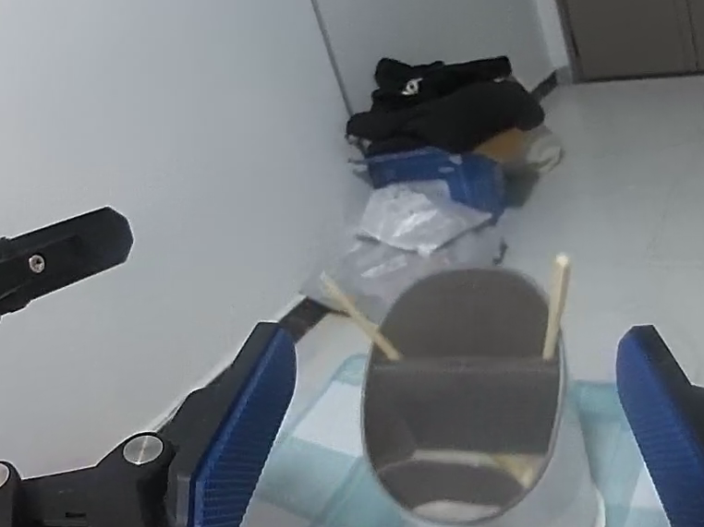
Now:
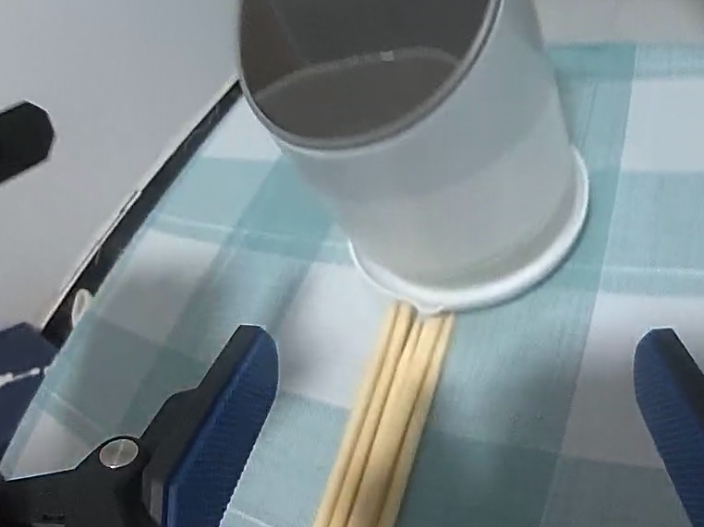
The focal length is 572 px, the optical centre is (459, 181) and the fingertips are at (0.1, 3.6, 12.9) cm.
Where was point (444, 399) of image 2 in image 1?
out of view
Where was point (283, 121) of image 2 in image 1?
[394, 491]
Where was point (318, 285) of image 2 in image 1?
out of view
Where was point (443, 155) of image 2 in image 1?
out of view
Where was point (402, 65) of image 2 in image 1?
[485, 472]
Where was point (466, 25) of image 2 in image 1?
[534, 452]
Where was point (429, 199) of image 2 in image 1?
out of view
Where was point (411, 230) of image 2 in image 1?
out of view
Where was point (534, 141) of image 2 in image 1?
[568, 513]
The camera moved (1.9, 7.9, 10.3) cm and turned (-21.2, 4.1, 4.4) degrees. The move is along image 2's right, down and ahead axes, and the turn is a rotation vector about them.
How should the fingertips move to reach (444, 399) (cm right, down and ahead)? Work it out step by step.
In image 1: out of view, so can't triangulate
Estimated depth ≈ 21.7 cm
Right of the camera ≈ -0.6 cm
Down from the camera ≈ 8.7 cm
Offset = (right, down, depth) - fingertips = (-0.6, 8.7, 21.7) - (0.1, 3.6, 12.9) = (-0.7, 5.1, 8.8) cm
Between the fingers? no
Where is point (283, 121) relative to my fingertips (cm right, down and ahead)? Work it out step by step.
In image 1: (394, 491)
Lens distortion: too large to triangulate
Estimated depth ≈ 19.8 cm
Right of the camera ≈ -6.3 cm
Down from the camera ≈ -2.2 cm
Offset = (right, down, depth) - fingertips = (-6.3, -2.2, 19.8) - (0.1, 3.6, 12.9) = (-6.4, -5.8, 6.9) cm
Between the fingers? no
